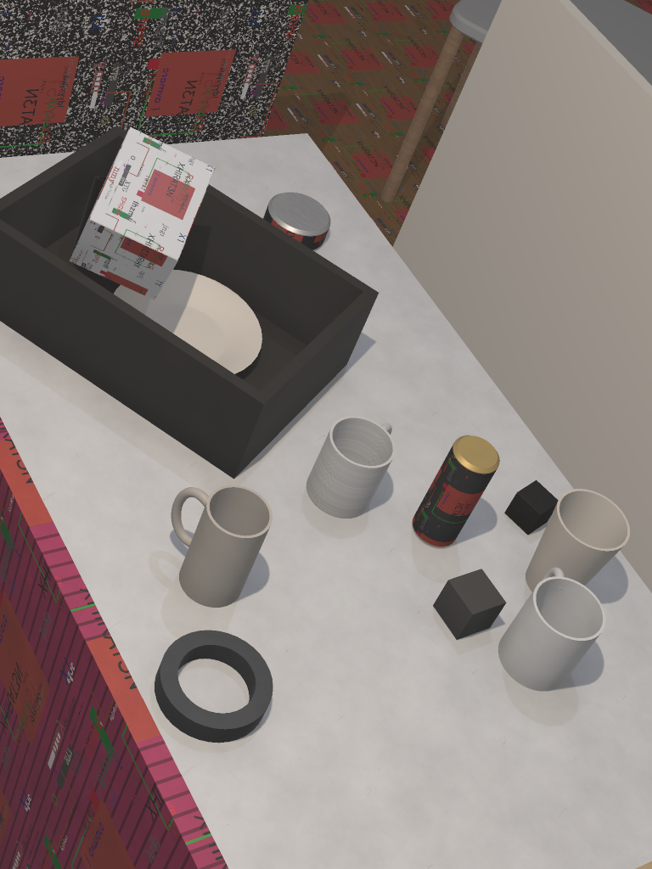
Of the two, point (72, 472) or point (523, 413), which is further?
point (523, 413)

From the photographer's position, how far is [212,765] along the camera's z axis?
1352 mm

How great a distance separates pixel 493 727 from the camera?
4.857 feet

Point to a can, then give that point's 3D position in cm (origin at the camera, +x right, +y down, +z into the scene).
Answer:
(299, 218), at (-3.4, -27.9, 189.6)

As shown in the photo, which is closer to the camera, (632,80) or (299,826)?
(299,826)

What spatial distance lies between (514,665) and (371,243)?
67.7 centimetres

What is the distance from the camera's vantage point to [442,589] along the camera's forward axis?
1545 mm

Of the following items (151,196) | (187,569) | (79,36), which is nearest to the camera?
(187,569)

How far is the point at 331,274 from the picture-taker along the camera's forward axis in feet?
5.598

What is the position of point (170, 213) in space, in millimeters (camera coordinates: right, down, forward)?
(-167, -237, 1574)

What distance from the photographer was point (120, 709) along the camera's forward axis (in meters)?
1.045

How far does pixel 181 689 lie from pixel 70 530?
220 millimetres

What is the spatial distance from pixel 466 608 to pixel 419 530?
0.131m

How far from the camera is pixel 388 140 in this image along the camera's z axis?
3.325 m

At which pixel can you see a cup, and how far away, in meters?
(587, 525), 1.617 meters

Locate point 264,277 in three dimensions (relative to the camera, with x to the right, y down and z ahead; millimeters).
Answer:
(-74, -187, 1760)

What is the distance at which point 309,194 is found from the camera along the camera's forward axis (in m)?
1.998

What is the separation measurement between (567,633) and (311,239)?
0.632 metres

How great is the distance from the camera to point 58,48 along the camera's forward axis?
190.6 cm
